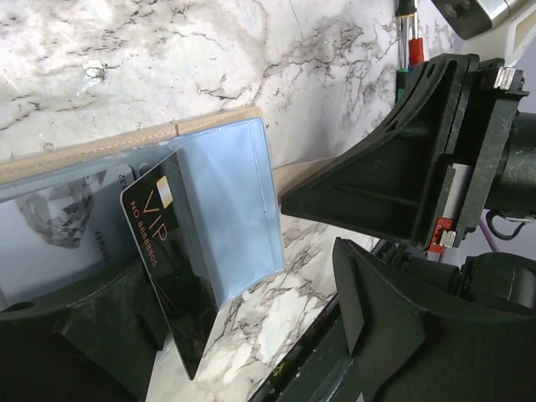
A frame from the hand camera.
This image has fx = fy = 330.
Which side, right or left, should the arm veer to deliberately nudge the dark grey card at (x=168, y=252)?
left
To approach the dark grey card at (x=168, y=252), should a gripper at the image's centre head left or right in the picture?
left
